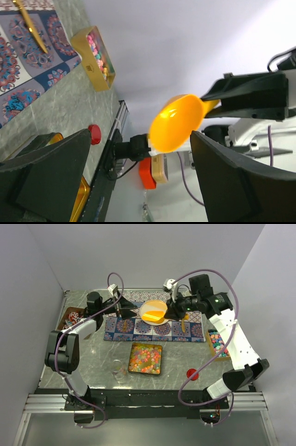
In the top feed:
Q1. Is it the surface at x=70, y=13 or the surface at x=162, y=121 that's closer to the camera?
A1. surface at x=162, y=121

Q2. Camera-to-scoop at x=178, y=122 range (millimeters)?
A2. 252

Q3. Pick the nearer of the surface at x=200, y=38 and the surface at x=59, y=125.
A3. surface at x=59, y=125

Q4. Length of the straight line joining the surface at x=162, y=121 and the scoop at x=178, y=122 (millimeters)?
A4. 33

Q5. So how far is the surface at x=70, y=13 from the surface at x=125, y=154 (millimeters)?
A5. 491

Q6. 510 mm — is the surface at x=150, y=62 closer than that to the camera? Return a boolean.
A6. False

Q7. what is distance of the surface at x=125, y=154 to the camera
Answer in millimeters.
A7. 661

